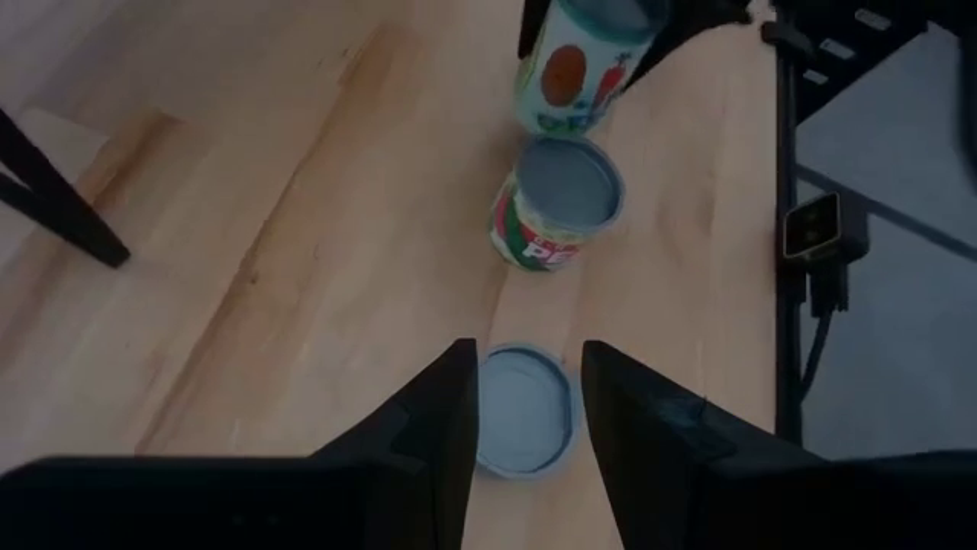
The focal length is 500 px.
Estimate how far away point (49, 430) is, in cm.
21.1
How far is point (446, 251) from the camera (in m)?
0.30
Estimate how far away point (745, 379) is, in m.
0.32
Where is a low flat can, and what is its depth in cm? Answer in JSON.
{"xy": [524, 405], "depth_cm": 24.6}
